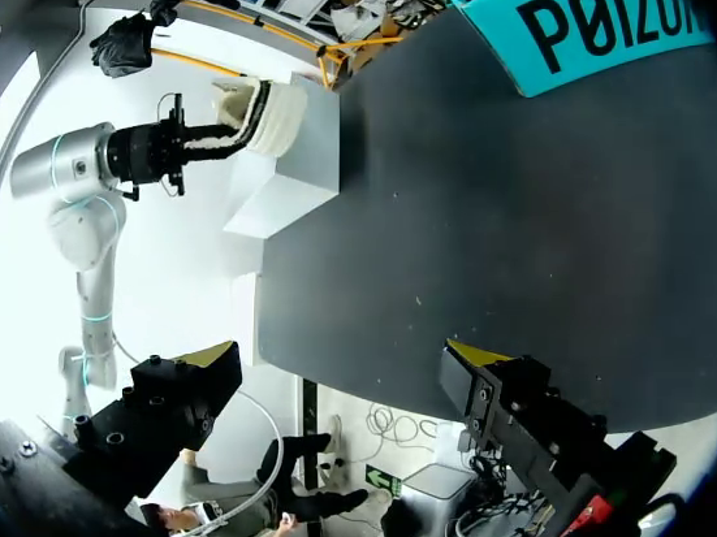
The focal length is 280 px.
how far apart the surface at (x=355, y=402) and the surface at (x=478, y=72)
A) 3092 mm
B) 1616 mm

B

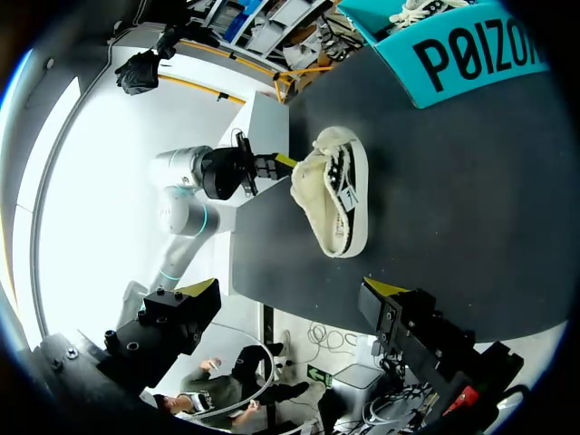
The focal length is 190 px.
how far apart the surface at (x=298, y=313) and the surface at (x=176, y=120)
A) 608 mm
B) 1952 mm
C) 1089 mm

B

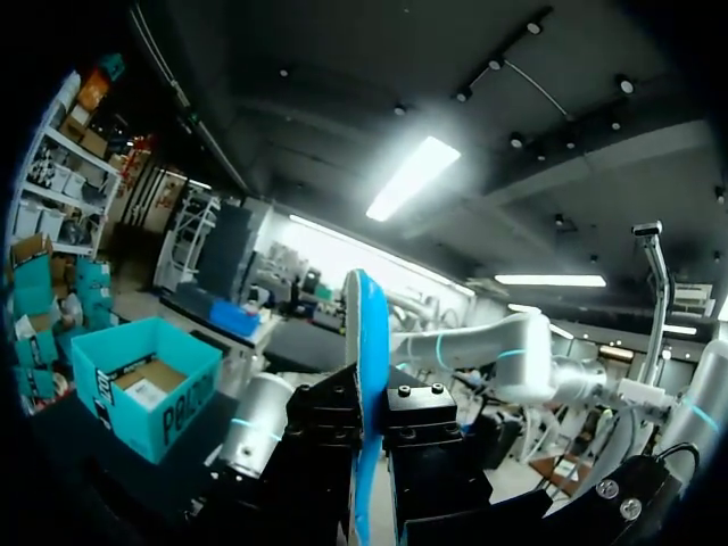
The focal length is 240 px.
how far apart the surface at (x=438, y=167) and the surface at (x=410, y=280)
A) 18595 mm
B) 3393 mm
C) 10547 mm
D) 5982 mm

B

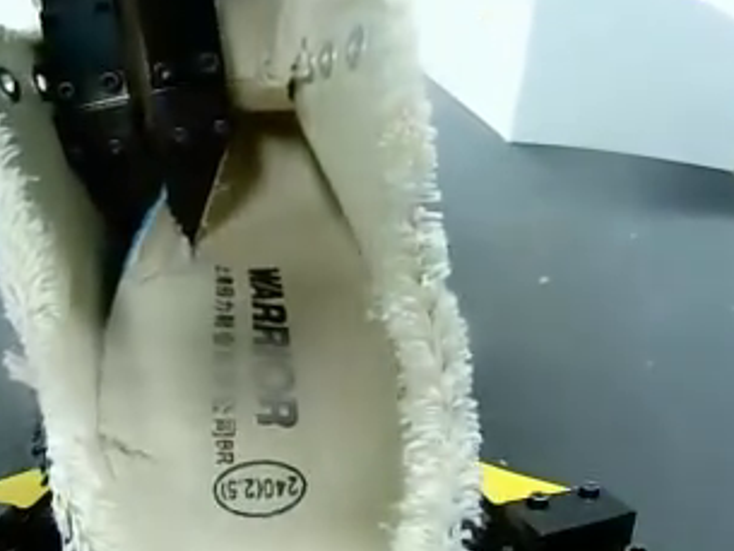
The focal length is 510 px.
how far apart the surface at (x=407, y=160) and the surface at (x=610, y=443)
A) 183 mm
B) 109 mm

B

